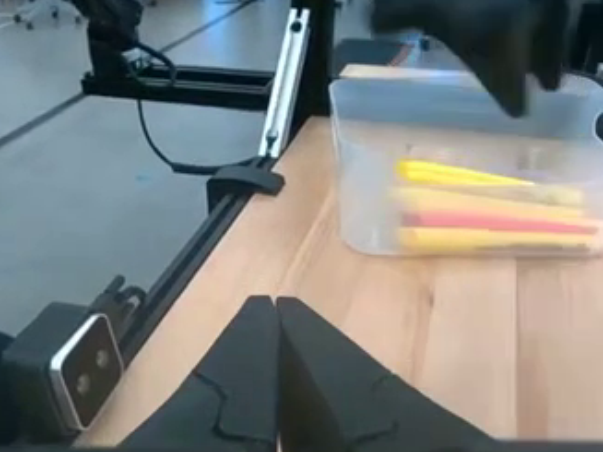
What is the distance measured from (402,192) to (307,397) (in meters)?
0.348

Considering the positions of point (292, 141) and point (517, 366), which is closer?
point (517, 366)

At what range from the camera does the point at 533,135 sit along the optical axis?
548 mm

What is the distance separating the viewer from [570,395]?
1.037ft

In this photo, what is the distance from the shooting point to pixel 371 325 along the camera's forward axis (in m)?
0.355

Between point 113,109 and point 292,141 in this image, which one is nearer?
point 292,141

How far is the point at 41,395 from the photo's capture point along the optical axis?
248 mm

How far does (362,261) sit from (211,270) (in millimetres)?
101

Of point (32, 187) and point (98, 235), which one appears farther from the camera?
point (32, 187)

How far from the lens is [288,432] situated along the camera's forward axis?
3.45 inches

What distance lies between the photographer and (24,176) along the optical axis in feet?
7.387

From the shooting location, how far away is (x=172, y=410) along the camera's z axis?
6.4cm

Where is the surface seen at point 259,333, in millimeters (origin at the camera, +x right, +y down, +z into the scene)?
(-7, 16, 88)

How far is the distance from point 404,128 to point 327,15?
0.428ft

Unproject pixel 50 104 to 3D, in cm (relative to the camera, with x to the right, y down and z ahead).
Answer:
(-128.7, -62.6, 292.6)

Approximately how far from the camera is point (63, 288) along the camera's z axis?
1.654 m

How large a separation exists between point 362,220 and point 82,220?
174.2cm

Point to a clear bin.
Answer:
[373, 163]
